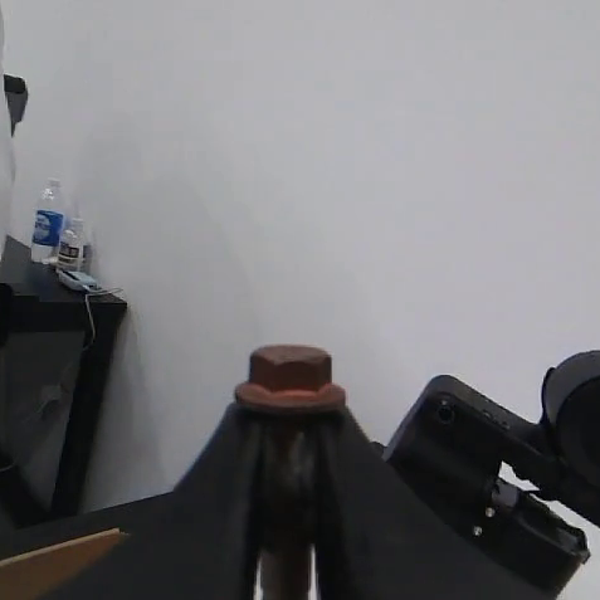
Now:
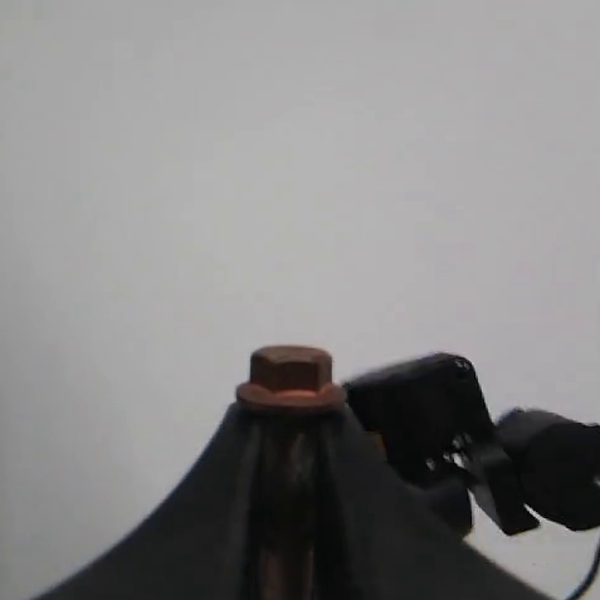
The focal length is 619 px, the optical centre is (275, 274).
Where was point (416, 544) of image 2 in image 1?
on the gripper
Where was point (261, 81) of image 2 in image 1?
out of view
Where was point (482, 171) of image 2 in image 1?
out of view
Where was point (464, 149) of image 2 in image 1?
out of view
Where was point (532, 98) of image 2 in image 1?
out of view
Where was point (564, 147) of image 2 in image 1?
out of view
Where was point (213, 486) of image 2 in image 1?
on the gripper
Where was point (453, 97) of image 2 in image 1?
out of view
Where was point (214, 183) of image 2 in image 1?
out of view
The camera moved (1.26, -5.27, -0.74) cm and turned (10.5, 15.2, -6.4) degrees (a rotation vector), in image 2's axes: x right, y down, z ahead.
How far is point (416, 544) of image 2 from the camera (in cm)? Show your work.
Match in image 1: it moves with the camera, so can't triangulate
Depth by eye ≈ 7.3 cm
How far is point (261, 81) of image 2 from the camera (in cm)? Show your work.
Match in image 1: out of view, so can't triangulate
Depth by eye ≈ 56.9 cm
